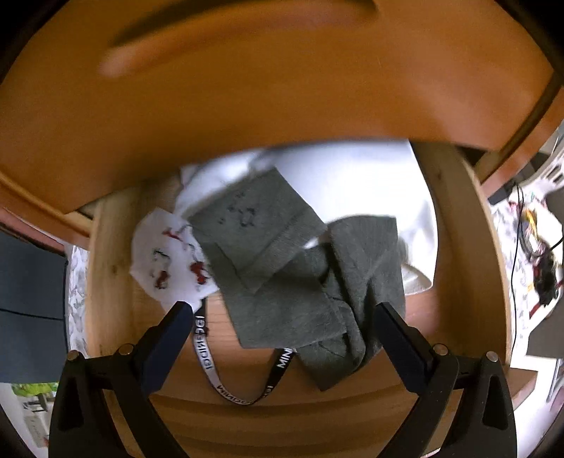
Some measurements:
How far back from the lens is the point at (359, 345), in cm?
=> That's 14.2 centimeters.
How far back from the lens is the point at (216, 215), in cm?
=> That's 16.1 centimeters.
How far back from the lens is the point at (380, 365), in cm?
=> That's 15.5 centimeters.
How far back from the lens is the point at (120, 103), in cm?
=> That's 6.1 centimeters.
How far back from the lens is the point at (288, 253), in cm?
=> That's 15.1 centimeters.
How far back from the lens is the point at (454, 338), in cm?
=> That's 14.3 centimeters.
